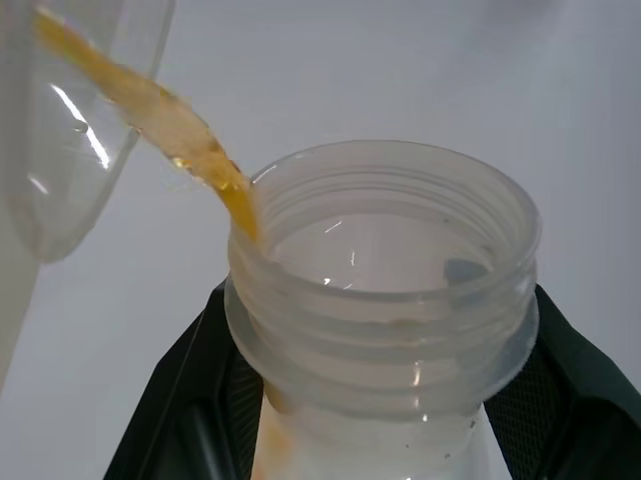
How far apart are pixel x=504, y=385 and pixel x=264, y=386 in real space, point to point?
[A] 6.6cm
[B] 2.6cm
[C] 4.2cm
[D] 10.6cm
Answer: [C]
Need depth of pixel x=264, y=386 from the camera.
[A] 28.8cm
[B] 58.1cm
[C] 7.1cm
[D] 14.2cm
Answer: [C]
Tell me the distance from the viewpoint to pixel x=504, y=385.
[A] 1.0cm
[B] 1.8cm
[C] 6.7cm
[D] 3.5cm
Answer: [C]
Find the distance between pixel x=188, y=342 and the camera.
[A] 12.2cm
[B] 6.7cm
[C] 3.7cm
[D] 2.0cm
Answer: [B]
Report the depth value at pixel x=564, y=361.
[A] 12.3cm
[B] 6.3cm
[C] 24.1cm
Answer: [B]
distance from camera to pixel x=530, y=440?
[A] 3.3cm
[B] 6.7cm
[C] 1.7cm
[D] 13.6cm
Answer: [B]
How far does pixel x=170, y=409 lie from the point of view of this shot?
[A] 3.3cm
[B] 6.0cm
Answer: [B]
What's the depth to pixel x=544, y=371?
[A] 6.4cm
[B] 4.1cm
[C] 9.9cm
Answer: [A]
